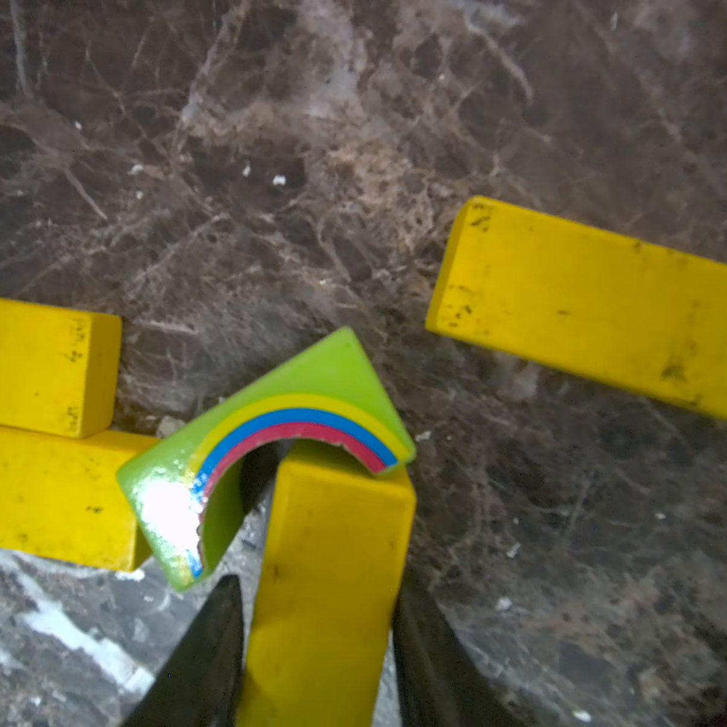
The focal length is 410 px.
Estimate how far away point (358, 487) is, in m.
0.082
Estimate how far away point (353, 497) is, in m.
0.082
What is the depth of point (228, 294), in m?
0.111
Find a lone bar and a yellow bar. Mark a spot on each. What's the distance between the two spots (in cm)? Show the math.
Lone bar: pixel (656, 320), depth ~ 8.9 cm
Yellow bar: pixel (329, 534), depth ~ 8.2 cm
Gap across the image ~ 8.2 cm
Depth gap = 8.9 - 8.2 = 0.7 cm
Straight-line distance = sqrt(gap across the image**2 + depth gap**2) = sqrt(8.2**2 + 0.7**2) = 8.2 cm
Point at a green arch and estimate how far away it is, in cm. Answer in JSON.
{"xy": [313, 372], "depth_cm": 8.1}
